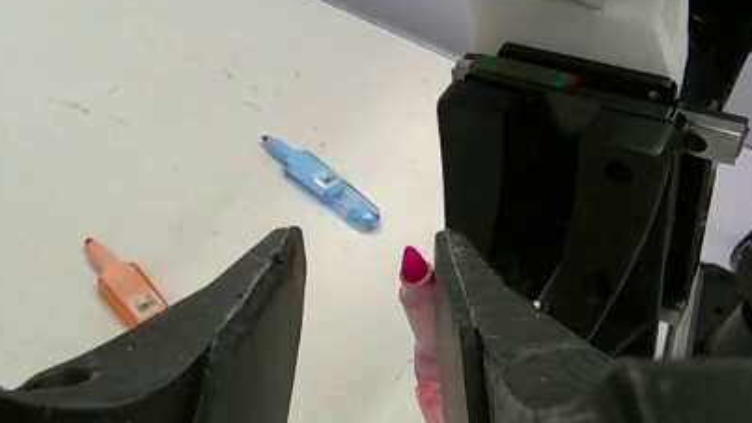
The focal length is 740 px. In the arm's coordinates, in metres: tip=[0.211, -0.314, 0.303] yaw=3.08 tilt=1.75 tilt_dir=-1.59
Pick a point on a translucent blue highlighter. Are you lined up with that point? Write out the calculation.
Translucent blue highlighter: at (305, 166)
Where the gripper would land if it went straight down: below the image
Gap right in the image ≈ -0.004 m
Gap up in the image ≈ 0.320 m
Image right, in the arm's axes = (cos(yaw), sin(yaw)) = (cos(3.08), sin(3.08)) = (-0.998, 0.062)
Image up, in the arm's axes = (-sin(yaw), cos(yaw)) = (-0.062, -0.998)
Move = gap right · image right + gap up · image up = -0.004 · (-0.998, 0.062) + 0.320 · (-0.062, -0.998) = (-0.016, -0.320) m
New position = tip + move = (0.211, -0.314) + (-0.016, -0.320) = (0.195, -0.634) m
Length of the move = √((-0.016)² + (-0.320)²) = 0.320 m
Lined up (within 0.02 m)? 0.320 ≥ 0.02, so no
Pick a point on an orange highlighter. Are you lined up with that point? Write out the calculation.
Orange highlighter: at (127, 287)
Where the gripper would land if it went straight down: below the image
Gap right in the image ≈ -0.100 m
Gap up in the image ≈ 0.187 m
Image right, in the arm's axes = (cos(yaw), sin(yaw)) = (cos(3.08), sin(3.08)) = (-0.998, 0.062)
Image up, in the arm's axes = (-sin(yaw), cos(yaw)) = (-0.062, -0.998)
Move = gap right · image right + gap up · image up = -0.100 · (-0.998, 0.062) + 0.187 · (-0.062, -0.998) = (0.088, -0.193) m
New position = tip + move = (0.211, -0.314) + (0.088, -0.193) = (0.299, -0.507) m
Length of the move = √(0.088² + (-0.193)²) = 0.212 m
Lined up (within 0.02 m)? 0.212 ≥ 0.02, so no
